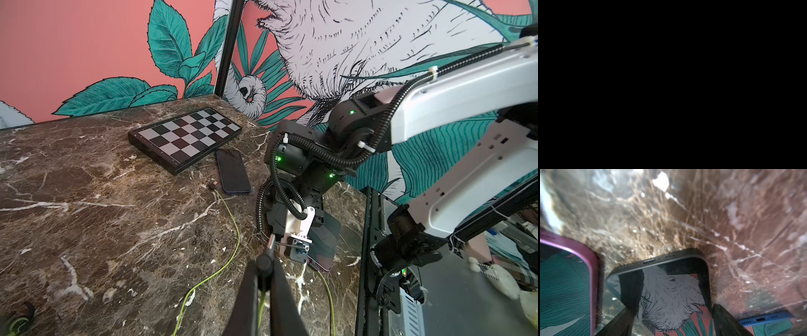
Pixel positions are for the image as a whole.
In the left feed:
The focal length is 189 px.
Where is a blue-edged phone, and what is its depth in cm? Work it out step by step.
Pixel: (233, 171)
Endpoints: (219, 173), (246, 168)
Apparent span = √((246 - 219)² + (173 - 168)²) = 27 px
Real span ≈ 7.4 cm
Depth = focal length · real span / apparent span = 189 · 7.4 / 27 = 51.8 cm
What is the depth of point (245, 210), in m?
0.423
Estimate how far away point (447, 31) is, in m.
0.470
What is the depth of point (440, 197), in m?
0.323
